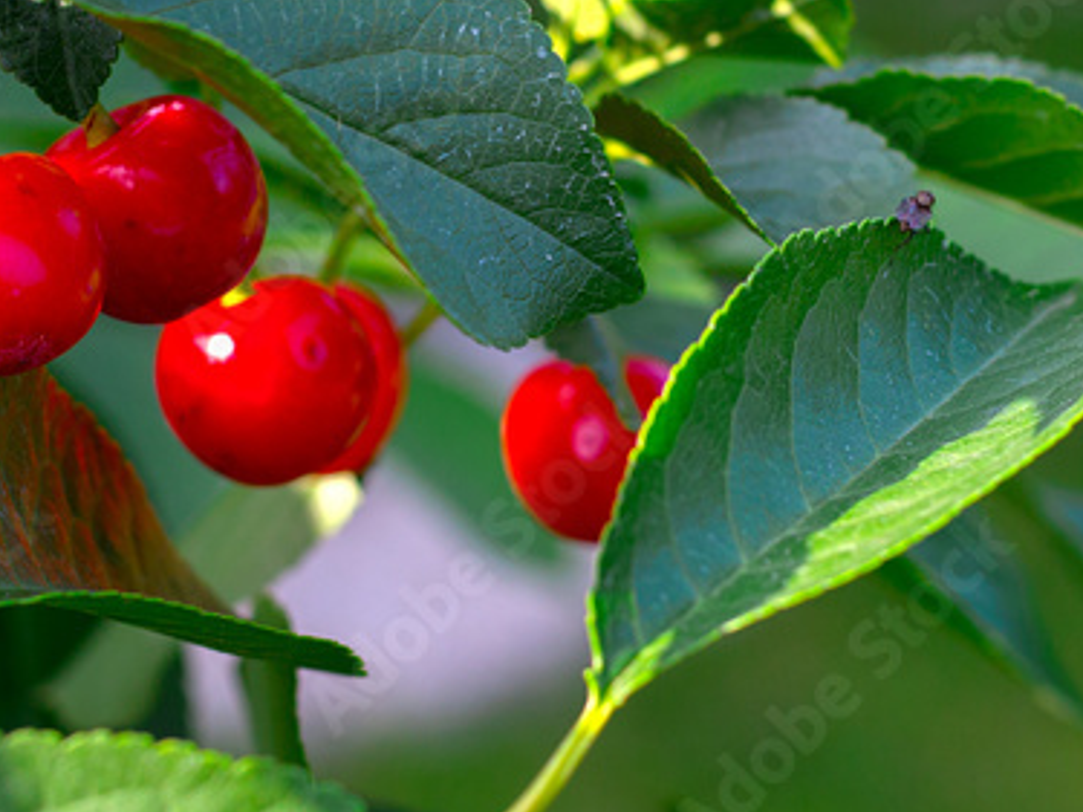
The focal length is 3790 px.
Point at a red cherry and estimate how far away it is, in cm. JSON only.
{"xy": [168, 206], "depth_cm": 36.4}
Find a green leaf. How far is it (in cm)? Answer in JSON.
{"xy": [348, 73], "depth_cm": 33.7}
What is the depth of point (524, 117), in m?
0.339
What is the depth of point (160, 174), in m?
0.363
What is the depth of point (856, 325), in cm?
35.8
